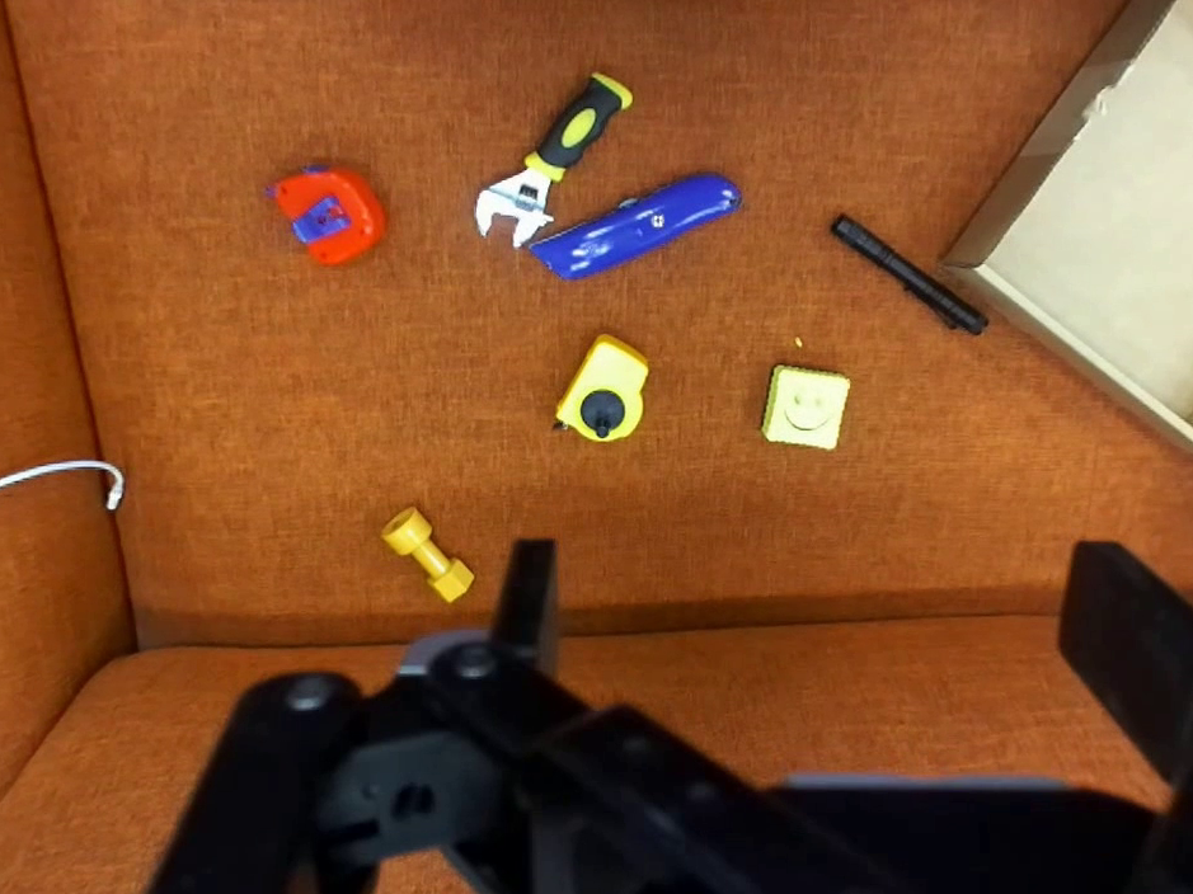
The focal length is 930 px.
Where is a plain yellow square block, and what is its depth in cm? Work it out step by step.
Position in the image: (804, 406)
Edge pixels: (799, 446), (812, 369)
Apparent size = √((812 - 799)² + (446 - 369)²) = 78 px
Actual size ≈ 5.4 cm
Distance from the camera = focal length · actual size / apparent size = 930 · 5.4 / 78 = 64.4 cm
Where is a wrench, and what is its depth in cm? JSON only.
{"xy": [554, 160], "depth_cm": 57.8}
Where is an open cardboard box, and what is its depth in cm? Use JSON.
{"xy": [1166, 230], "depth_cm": 64.9}
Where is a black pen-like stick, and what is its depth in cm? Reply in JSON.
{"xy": [907, 274], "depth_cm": 62.9}
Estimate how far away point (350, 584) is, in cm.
65.9
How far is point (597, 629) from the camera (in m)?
0.686
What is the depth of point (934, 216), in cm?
63.5
